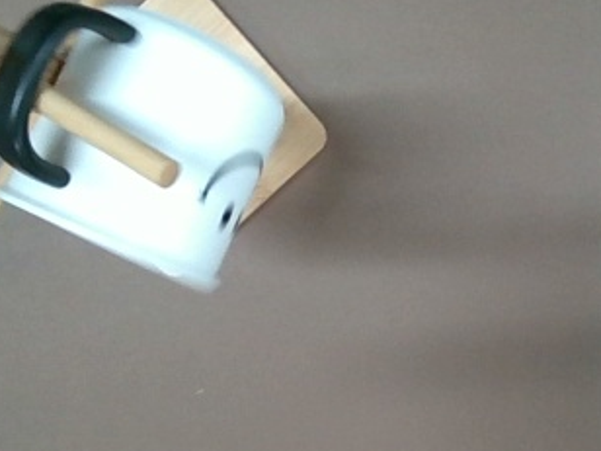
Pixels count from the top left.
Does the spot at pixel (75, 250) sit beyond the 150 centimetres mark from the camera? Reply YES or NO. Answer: NO.
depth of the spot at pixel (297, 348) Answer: Roughly 58.1 centimetres.
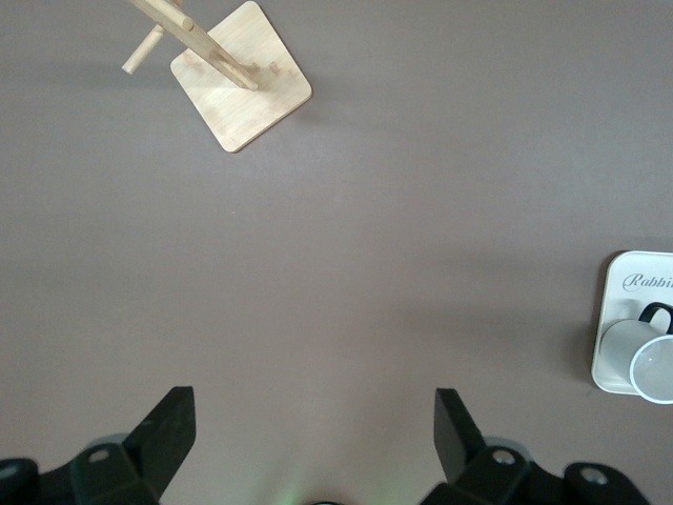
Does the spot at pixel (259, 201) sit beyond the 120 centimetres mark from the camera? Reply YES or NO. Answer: NO.
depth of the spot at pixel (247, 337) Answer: Roughly 66.8 centimetres.
